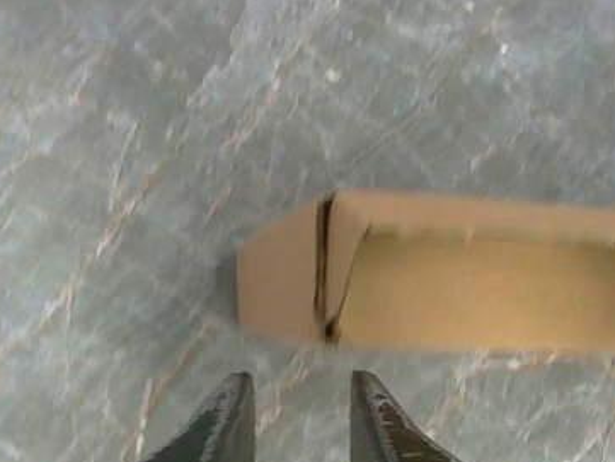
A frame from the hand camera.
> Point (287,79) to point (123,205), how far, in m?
0.083 meters
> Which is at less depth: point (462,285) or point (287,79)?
point (462,285)
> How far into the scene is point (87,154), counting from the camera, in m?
0.277 meters
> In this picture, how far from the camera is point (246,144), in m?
0.291 meters
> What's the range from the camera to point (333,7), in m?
0.314 meters
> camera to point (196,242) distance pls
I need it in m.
0.278 meters
